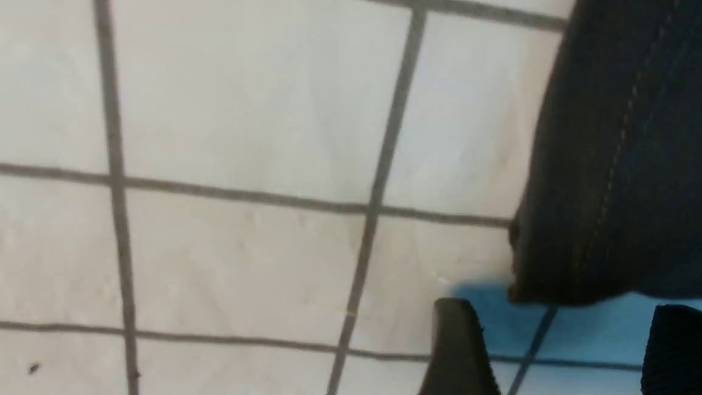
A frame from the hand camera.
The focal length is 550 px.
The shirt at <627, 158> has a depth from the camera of 4.1 inches.
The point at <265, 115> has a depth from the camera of 3.9 inches.
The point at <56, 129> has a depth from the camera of 3.8 inches.
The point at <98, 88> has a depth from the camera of 3.7 inches.
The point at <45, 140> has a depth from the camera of 3.9 inches.
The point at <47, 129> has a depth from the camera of 3.8 inches.
